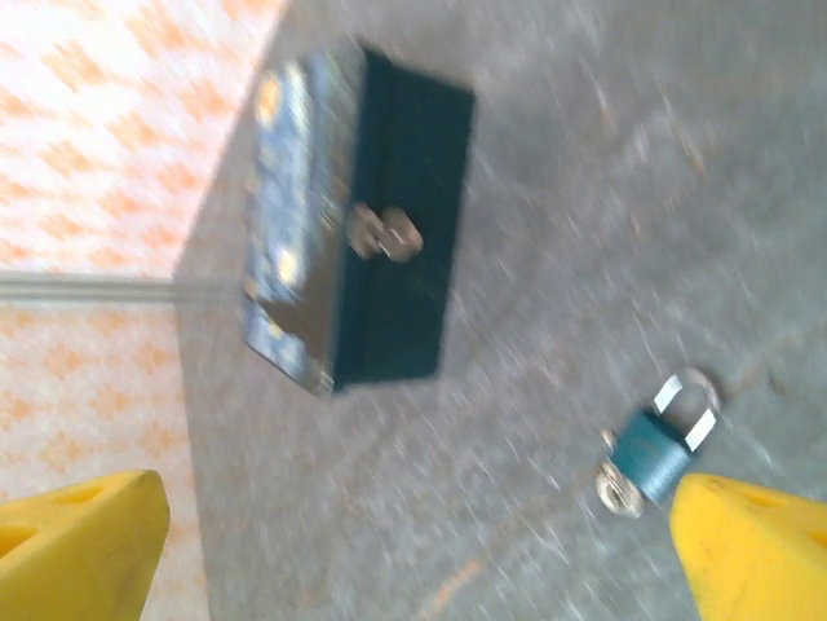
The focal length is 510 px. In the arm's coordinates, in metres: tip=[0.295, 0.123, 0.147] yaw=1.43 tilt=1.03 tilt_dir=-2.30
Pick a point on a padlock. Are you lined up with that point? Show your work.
Padlock: at (650, 458)
Where the gripper would land, going straight down: (735, 417)
Gap right in the image ≈ -0.024 m
Gap up in the image ≈ -0.017 m
Image right, in the arm's axes = (cos(yaw), sin(yaw)) = (cos(1.43), sin(1.43)) = (0.140, 0.990)
Image up, in the arm's axes = (-sin(yaw), cos(yaw)) = (-0.990, 0.140)
Move = gap right × image right + gap up × image up = -0.024 × (0.140, 0.990) + (-0.017) × (-0.990, 0.140) = (0.013, -0.026) m
Target = tip + move = (0.295, 0.123) + (0.013, -0.026) = (0.308, 0.097) m
Distance to move = √(0.013² + (-0.026)²) = 0.029 m
Lined up (within 0.02 m)? 0.029 ≥ 0.02, so no
